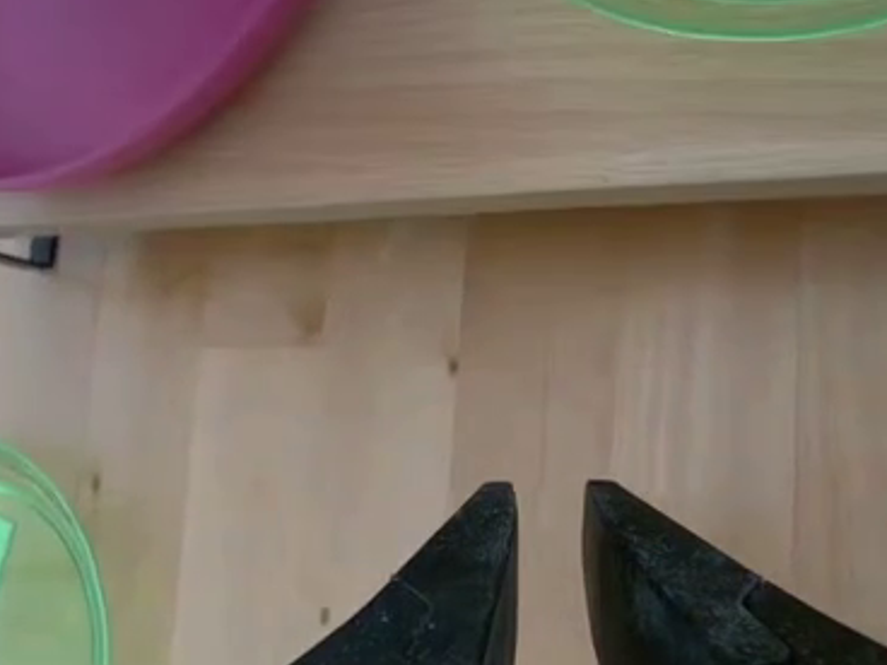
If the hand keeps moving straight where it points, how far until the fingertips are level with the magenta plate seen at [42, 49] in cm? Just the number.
15.4

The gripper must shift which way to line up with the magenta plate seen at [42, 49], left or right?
left

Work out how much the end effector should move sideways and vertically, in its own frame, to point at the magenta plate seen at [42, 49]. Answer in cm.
14.1 to the left, 7.3 up

